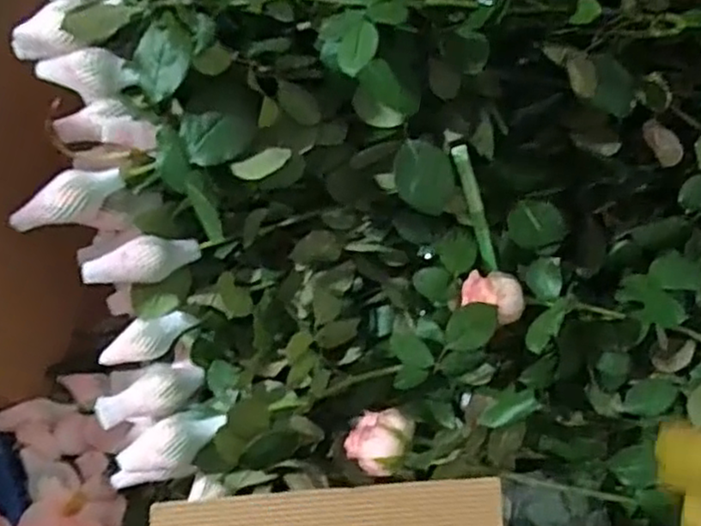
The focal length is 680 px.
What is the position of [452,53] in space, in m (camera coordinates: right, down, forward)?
(0.080, -0.164, 0.532)

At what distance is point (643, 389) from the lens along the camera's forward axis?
1.854 ft

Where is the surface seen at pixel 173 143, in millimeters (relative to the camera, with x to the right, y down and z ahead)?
(-130, -88, 512)

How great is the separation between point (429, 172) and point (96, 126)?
0.853ft

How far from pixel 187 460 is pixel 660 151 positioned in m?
0.46

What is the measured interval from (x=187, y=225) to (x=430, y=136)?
0.22m

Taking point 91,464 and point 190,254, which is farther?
point 91,464

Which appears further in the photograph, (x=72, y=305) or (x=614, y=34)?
(x=72, y=305)

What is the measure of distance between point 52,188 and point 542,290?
38.9cm

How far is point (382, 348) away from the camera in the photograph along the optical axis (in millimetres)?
575

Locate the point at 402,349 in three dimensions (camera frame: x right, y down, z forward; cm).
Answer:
(4.3, 7.1, 56.1)

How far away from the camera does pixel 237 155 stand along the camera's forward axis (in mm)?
510

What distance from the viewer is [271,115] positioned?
0.51 meters

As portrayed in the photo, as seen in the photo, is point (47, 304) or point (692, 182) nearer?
point (692, 182)

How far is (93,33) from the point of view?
1.704ft

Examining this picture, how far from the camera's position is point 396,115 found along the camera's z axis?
1.748ft

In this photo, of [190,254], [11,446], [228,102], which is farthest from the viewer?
[11,446]

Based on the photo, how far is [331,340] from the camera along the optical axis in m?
0.56

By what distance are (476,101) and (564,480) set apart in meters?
0.32

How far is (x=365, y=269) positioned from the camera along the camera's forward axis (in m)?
0.58

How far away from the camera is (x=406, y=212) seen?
0.58m

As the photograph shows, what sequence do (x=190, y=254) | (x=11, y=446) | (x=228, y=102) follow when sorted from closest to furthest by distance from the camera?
1. (x=228, y=102)
2. (x=190, y=254)
3. (x=11, y=446)

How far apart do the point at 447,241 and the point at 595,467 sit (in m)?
0.22
